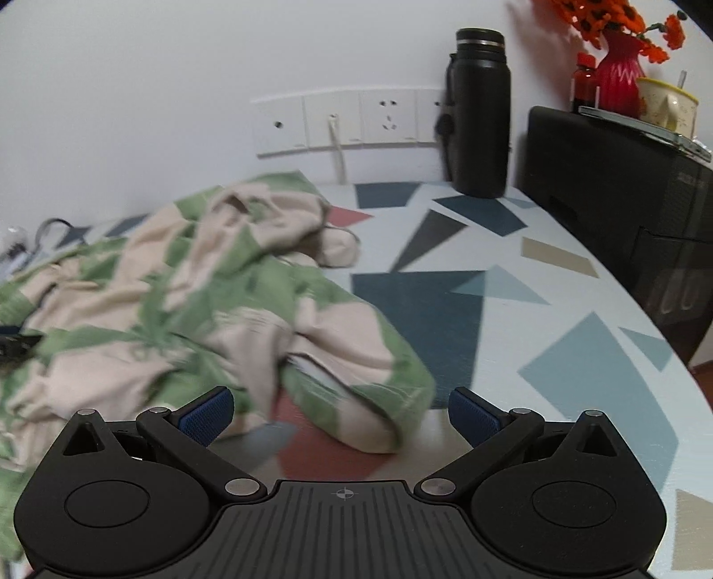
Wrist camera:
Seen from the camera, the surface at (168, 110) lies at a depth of 43.2 cm.
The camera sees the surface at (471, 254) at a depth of 30.6 cm.
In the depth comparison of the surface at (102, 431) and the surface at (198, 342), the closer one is the surface at (102, 431).
